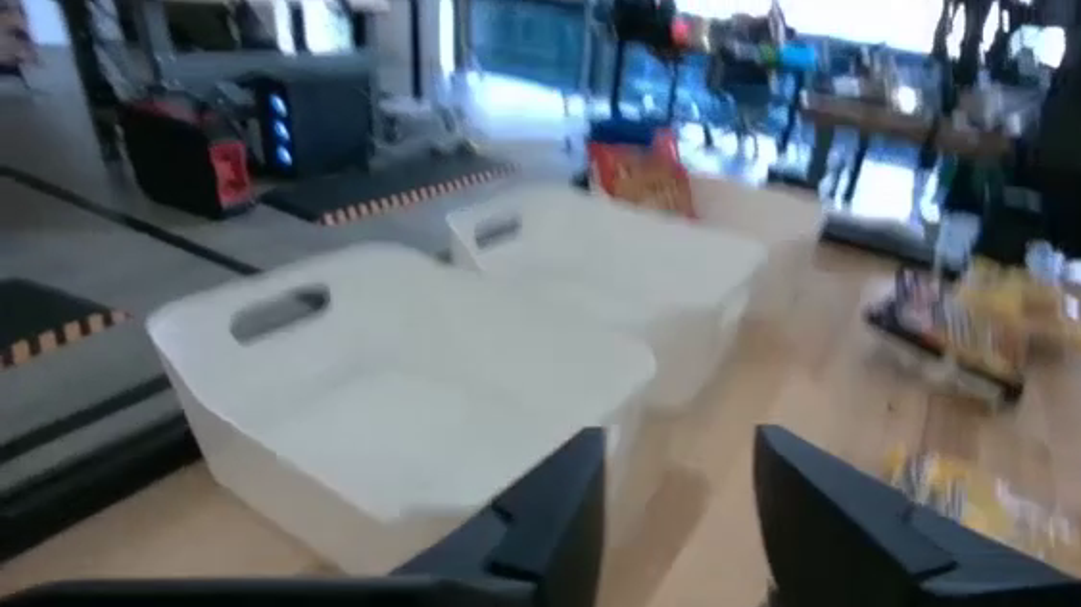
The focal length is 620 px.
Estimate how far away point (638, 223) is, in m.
0.487
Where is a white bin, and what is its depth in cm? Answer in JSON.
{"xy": [377, 413], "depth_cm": 34.4}
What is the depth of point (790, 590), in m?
0.088
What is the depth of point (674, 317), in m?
0.352
